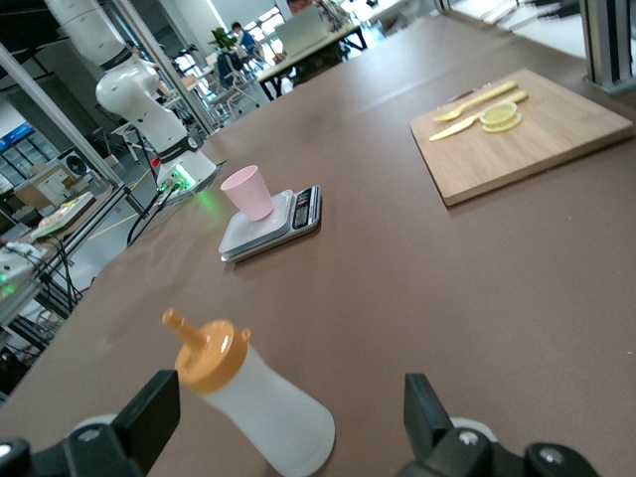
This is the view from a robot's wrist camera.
Which object has the greater depth, the spot at column 226, row 258 or the spot at column 255, row 342?
spot at column 226, row 258
Is the spot at column 404, row 283 more remote from the camera than the spot at column 159, row 422? True or false?
true
checking depth order, the spot at column 618, row 408 or the spot at column 194, row 419 nearer the camera?
spot at column 618, row 408
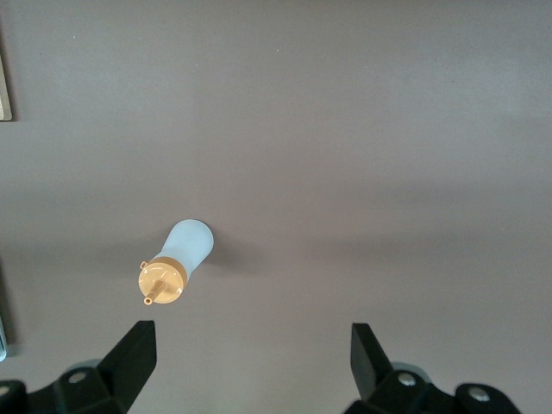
Which object has the greater depth, the spot at column 185, row 243 or the spot at column 106, row 297?
spot at column 106, row 297
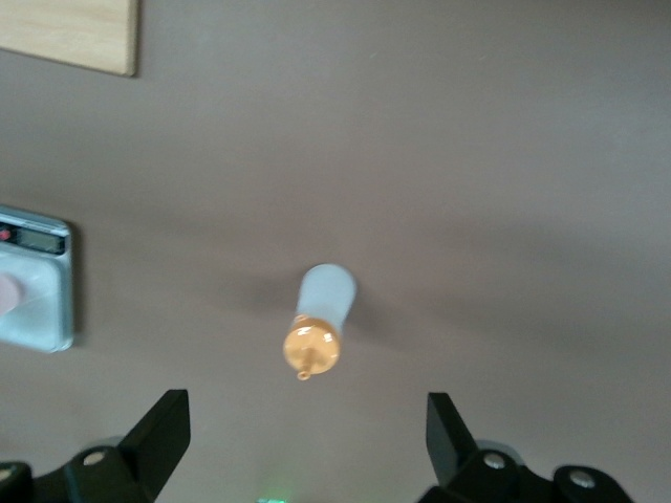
Which object has the greater depth, the spot at column 390, row 421 or the spot at column 481, row 132?
spot at column 390, row 421
